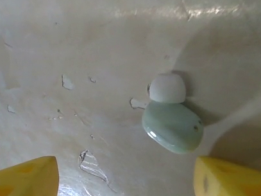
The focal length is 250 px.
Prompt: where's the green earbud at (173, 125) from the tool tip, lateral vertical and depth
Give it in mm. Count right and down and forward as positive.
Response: (16, -20, 0)

